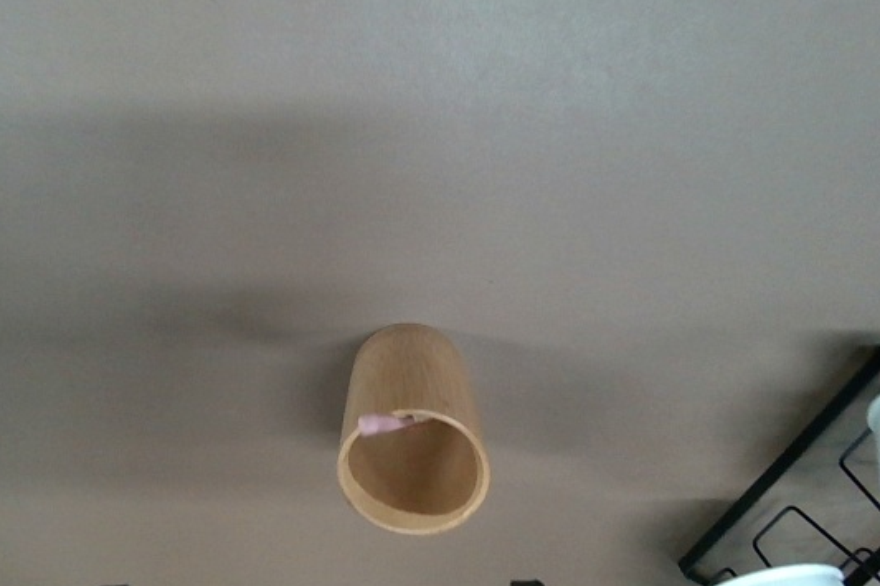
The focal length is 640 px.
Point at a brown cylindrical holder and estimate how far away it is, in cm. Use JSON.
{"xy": [416, 479], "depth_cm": 39.5}
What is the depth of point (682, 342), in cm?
43.1
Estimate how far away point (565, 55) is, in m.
0.361
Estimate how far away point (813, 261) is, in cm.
40.4
